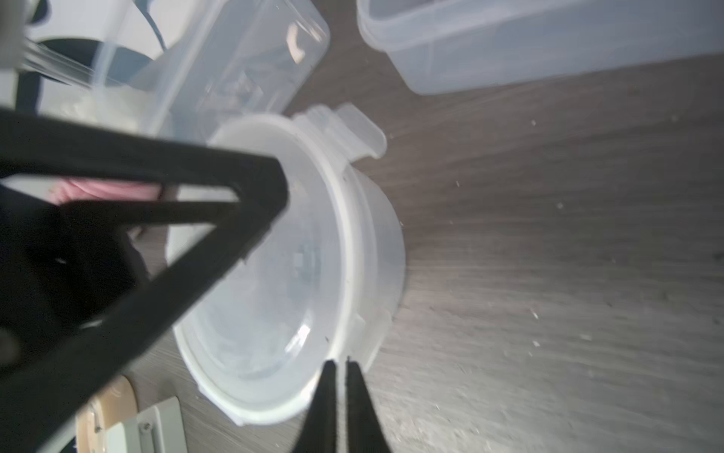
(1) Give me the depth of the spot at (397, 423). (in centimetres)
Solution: It's about 17.7 centimetres away.
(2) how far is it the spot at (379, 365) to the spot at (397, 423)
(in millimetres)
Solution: That's roughly 36 millimetres.
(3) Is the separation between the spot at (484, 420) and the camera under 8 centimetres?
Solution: no
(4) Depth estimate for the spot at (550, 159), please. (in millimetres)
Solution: The depth is 140 millimetres.
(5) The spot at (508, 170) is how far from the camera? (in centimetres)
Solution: It's 15.0 centimetres away.
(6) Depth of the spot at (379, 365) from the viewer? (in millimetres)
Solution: Maybe 187 millimetres.
